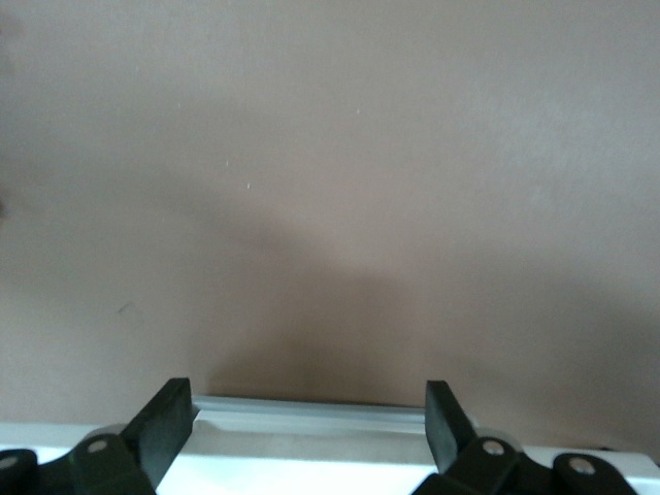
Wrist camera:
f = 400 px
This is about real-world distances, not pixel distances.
The Euclidean distance from pixel x=644, y=383 to pixel x=440, y=137 measures 29.6 cm.
The distance from the camera to pixel x=387, y=343 is 37.3 cm.
Measured from the camera, pixel x=440, y=137 is 31.6 cm away.
